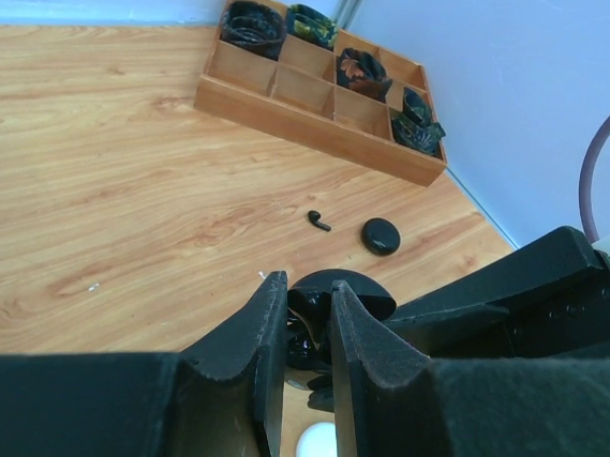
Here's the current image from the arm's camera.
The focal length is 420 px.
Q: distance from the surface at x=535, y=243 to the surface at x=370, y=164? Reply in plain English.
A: It's about 422 mm.
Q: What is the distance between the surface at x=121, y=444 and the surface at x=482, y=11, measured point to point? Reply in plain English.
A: I'd say 758 mm.
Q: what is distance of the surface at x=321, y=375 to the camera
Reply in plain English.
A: Maybe 159 mm.
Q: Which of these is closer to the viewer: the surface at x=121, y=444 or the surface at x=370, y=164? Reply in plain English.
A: Looks like the surface at x=121, y=444.
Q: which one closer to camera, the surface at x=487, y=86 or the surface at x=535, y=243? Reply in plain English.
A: Pretty sure it's the surface at x=535, y=243.
